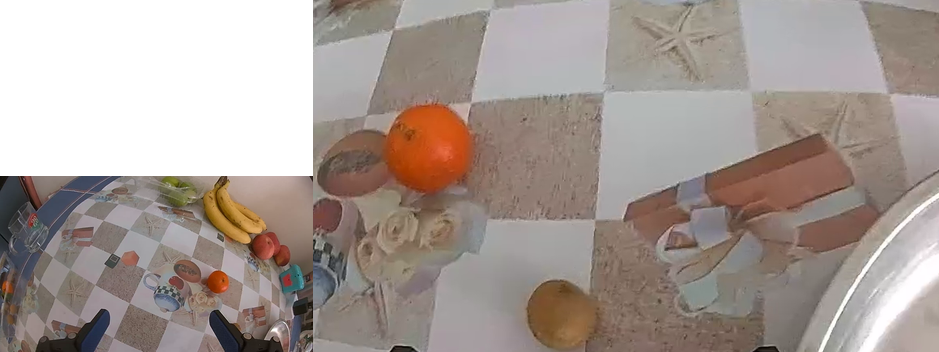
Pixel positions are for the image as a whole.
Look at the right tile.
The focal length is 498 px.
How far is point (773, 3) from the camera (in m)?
0.223
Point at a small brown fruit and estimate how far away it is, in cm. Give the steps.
Pixel: (561, 315)
Edges: (529, 297), (592, 335)
Apparent size = sqrt((592 - 529)^2 + (335 - 297)^2) = 74 px
Actual size ≈ 2.6 cm
Distance = focal length * actual size / apparent size = 498 * 2.6 / 74 = 17.5 cm
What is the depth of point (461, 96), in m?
0.242
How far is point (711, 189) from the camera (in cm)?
19.6
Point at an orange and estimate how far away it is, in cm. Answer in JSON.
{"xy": [428, 146], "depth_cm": 20.0}
